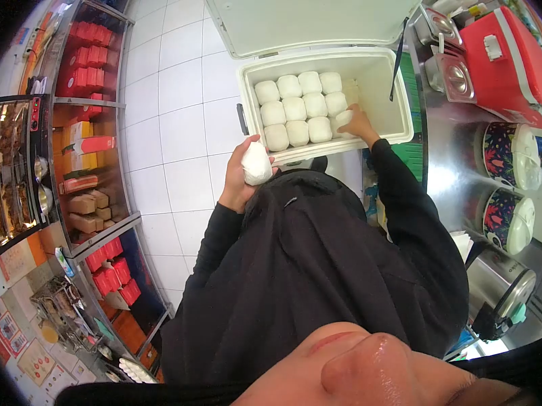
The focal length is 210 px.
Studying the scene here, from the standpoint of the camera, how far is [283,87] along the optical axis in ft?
1.968

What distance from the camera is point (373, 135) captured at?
467 mm

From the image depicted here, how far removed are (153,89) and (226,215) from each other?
1584mm

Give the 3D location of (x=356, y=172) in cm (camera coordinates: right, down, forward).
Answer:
(57.5, -20.9, 130.8)

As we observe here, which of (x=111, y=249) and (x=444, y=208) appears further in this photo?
(x=111, y=249)

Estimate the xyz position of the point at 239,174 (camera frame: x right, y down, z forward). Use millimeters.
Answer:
(-60, -55, 390)

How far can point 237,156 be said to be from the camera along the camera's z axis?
0.379m

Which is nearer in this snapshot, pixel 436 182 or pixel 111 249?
pixel 436 182

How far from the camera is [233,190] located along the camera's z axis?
39.2cm

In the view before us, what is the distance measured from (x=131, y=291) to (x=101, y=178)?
112.1cm

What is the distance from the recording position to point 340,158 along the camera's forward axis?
1.392m

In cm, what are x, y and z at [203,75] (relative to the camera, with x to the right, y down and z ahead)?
(-51.0, -94.4, 127.7)

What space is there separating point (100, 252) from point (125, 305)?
0.640 m

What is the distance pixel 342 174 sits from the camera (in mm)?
1419

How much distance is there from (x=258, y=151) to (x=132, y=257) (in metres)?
1.858

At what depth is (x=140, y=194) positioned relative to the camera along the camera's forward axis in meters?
1.603

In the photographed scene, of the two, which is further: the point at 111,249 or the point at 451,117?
the point at 111,249

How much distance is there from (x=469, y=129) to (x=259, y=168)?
0.851 m

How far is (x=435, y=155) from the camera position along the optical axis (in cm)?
52.3

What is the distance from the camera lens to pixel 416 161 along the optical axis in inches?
35.21

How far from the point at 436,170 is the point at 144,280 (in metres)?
2.295
